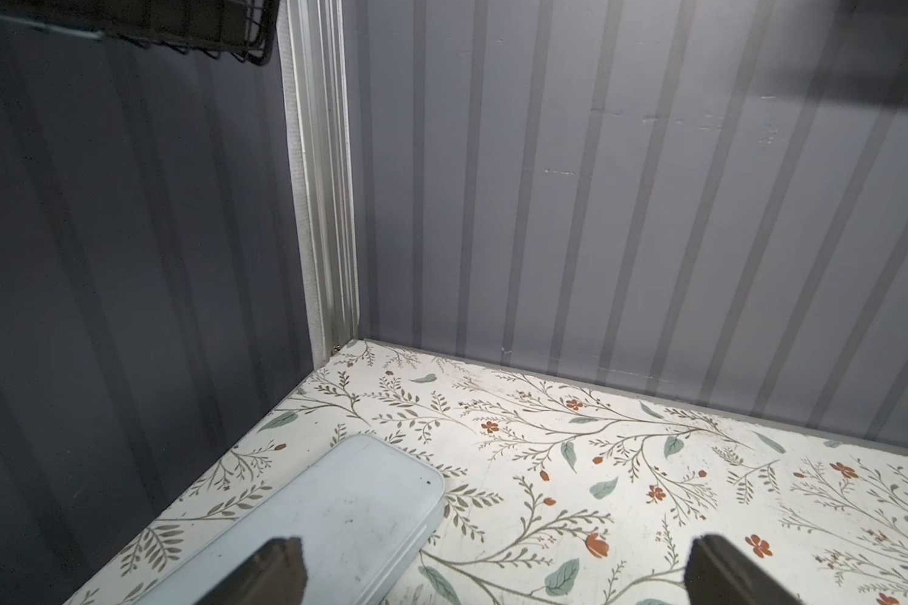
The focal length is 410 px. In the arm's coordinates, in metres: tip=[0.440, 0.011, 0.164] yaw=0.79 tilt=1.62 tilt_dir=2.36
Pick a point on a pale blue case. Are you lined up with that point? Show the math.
Pale blue case: pixel (348, 516)
Where the gripper would land if lowered straight down: below the picture
Error right in the picture ~ -0.077 m
Error up in the picture ~ 0.111 m
Picture right, in the arm's axes = (cos(yaw), sin(yaw)) = (cos(0.79), sin(0.79)) = (0.704, 0.710)
Picture up, in the arm's axes = (-sin(yaw), cos(yaw)) = (-0.710, 0.704)
Move = error right * picture right + error up * picture up = -0.077 * (0.704, 0.710) + 0.111 * (-0.710, 0.704) = (-0.133, 0.023) m
New position = tip + move = (0.440, 0.011) + (-0.133, 0.023) = (0.307, 0.034) m
Distance to move = sqrt((-0.133)**2 + 0.023**2) = 0.135 m
Lined up (within 0.02 m)? 0.135 >= 0.02, so no
